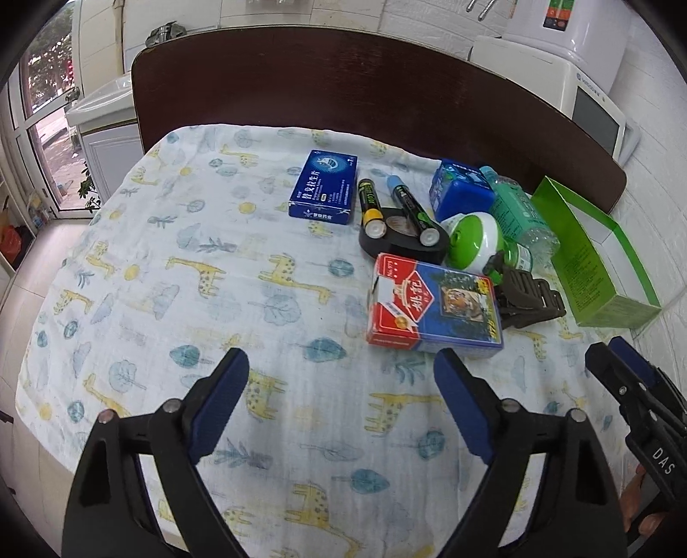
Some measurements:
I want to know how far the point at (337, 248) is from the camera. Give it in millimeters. 219 mm.
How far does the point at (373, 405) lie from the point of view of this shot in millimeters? 147 mm.
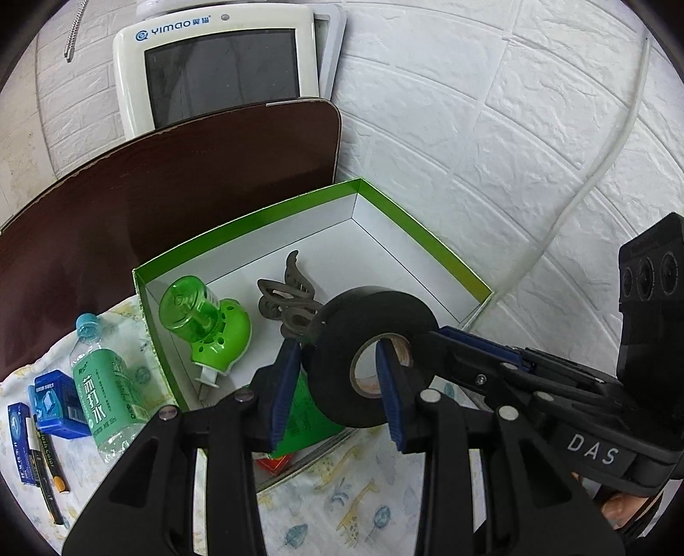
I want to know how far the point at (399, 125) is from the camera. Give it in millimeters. 230 mm.
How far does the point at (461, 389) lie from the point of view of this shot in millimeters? 232 mm.
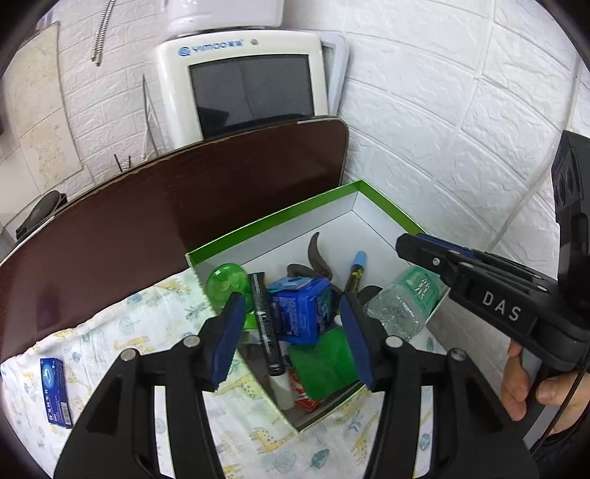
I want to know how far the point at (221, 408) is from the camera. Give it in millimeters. 181 mm.
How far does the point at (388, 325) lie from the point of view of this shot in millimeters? 191 mm.
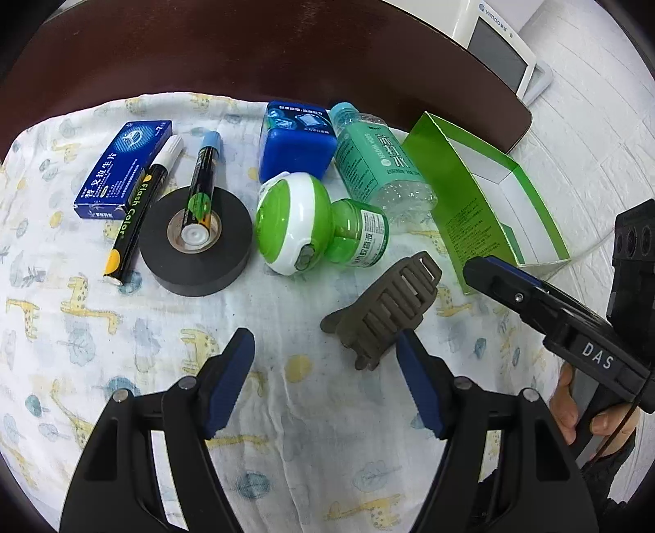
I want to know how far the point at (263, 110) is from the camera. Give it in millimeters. 215 mm.
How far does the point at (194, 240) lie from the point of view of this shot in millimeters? 114 mm.
